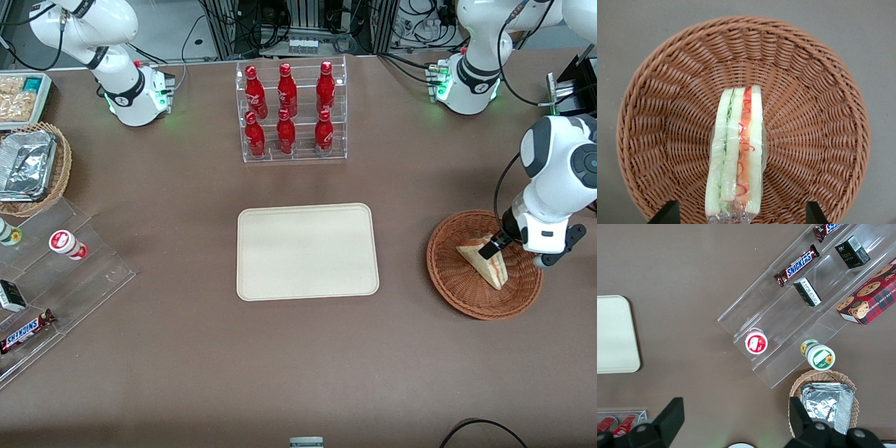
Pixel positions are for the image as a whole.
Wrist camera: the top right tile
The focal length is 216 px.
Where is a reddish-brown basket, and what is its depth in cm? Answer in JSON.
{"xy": [819, 138], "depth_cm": 29.2}
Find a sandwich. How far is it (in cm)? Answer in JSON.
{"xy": [735, 158], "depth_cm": 20.0}
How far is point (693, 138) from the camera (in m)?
0.288
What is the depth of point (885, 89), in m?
0.300
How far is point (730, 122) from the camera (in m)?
0.222
